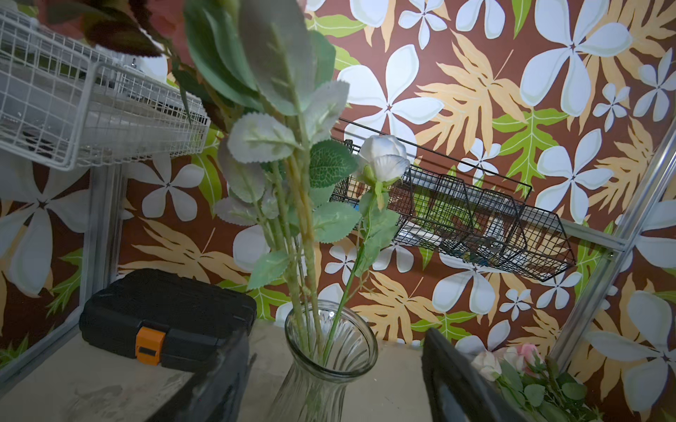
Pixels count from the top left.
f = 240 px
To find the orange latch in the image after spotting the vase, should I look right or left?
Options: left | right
left
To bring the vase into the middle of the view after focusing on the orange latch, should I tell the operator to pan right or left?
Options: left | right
right
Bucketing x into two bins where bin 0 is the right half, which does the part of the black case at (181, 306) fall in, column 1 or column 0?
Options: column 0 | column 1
column 1
